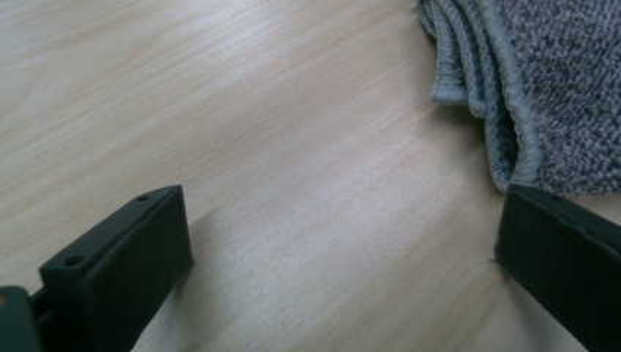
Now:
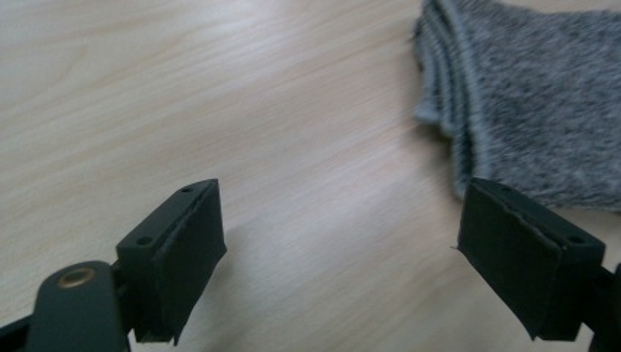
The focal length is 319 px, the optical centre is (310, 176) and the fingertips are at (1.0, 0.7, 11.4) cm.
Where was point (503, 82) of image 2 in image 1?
[542, 41]
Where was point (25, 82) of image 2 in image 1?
out of view
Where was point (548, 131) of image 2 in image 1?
[606, 95]
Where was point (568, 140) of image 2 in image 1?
out of view
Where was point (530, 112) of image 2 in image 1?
[581, 74]
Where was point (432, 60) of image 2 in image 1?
[446, 28]
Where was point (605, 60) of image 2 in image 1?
out of view
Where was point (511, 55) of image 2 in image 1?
[548, 5]
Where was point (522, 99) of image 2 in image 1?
[568, 59]
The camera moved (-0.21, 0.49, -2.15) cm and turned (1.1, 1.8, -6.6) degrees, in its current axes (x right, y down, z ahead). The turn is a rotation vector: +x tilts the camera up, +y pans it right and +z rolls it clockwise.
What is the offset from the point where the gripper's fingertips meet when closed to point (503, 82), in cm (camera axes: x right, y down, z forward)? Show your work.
In image 1: (542, 41)
Lens distortion: small
Corrected for the turn = (542, 41) rotated by (-1.1, -1.8, 6.6) degrees = (539, 77)
Disparity in x = 539 - 503 = 36 px
Pixels from centre = 539 - 310 = 229 px
Depth = (focal length × move right - pixels from centre × move ahead) / disparity = (319 × (-0.21) - 229 × (-2.15)) / 36 = (-66.99 - (-492.35)) / 36 = 425.36 / 36 = 11.8 cm
Right of the camera = (x - centre x) × depth / focal length = (503 - 310) × 11.8 / 319 = 7.1 cm
Down from the camera = (y - centre y) × depth / focal length = (82 - 176) × 11.8 / 319 = -3.5 cm
Offset = (right, down, depth) - fingertips = (7.1, -3.5, 11.8) - (1.0, 0.7, 11.4) = (6.1, -4.2, 0.4) cm
Would closing now pinch that exact spot? no
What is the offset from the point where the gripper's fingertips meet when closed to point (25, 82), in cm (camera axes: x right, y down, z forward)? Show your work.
In image 1: out of view, so can't triangulate
Depth by eye ≈ 13.9 cm
Right of the camera ≈ -12.6 cm
Down from the camera ≈ -4.1 cm
Offset = (right, down, depth) - fingertips = (-12.6, -4.1, 13.9) - (1.0, 0.7, 11.4) = (-13.6, -4.8, 2.5) cm
Would closing now pinch that exact spot? no
